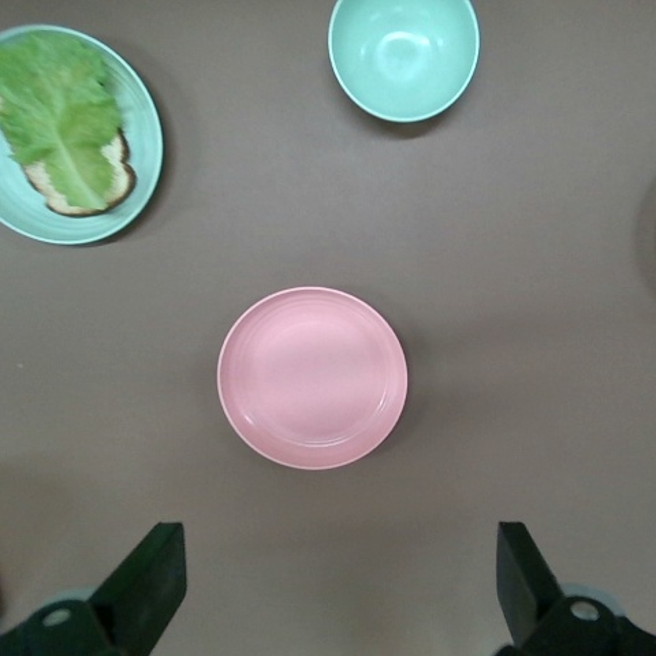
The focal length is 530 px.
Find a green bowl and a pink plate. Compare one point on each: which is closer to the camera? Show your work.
Green bowl: at (403, 55), depth ~ 50.8 cm
Pink plate: at (312, 372), depth ~ 57.5 cm
Comparison: 50.8 < 57.5
Closer to the camera: green bowl
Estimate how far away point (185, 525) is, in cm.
60.8
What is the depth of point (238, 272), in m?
0.556
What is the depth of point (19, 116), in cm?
49.8
